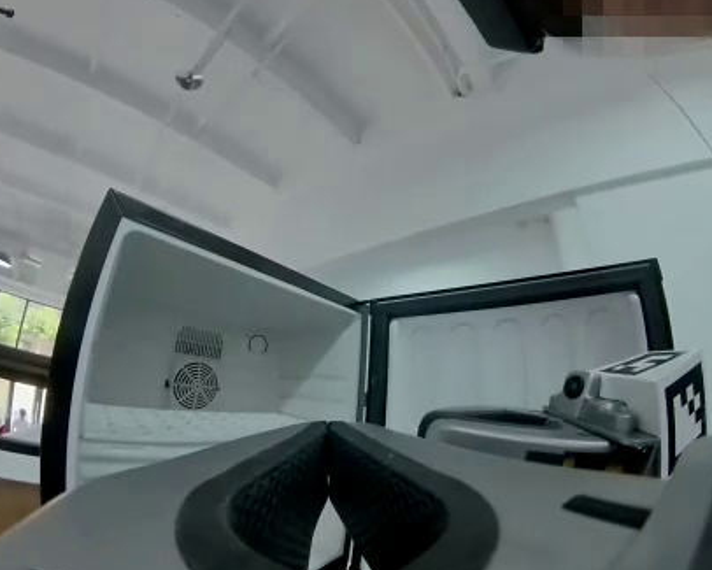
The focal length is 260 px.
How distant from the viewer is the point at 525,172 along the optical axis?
2.000 metres

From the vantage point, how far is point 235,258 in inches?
12.48

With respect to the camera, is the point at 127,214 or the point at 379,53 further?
the point at 379,53

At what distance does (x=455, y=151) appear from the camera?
242.5cm

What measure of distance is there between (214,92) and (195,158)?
105.3 cm

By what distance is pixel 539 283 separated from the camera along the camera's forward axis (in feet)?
1.277

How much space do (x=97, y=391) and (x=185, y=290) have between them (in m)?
0.226

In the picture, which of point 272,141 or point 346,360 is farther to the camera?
point 272,141

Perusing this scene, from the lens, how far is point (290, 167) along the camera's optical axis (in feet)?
11.642

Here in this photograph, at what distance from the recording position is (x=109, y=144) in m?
2.487

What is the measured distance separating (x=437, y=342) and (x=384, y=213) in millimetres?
2461

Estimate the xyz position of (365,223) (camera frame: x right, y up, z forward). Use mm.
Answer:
(110, 670, 2860)

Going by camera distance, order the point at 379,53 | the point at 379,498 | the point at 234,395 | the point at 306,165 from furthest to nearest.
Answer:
the point at 306,165 → the point at 379,53 → the point at 234,395 → the point at 379,498

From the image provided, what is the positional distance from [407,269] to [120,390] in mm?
3553

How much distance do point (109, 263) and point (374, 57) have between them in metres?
3.071

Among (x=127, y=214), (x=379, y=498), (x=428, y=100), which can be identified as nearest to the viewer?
(x=379, y=498)

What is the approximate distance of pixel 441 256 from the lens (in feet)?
11.472

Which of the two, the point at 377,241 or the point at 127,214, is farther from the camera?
the point at 377,241

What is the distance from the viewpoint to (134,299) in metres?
0.342

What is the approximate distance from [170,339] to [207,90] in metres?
3.251

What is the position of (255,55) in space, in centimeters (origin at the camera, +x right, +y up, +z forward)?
(-92.0, 228.1, 202.7)

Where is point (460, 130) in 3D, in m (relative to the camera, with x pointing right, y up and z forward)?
(1.076, 1.557, 2.434)

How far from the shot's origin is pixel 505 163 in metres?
2.115
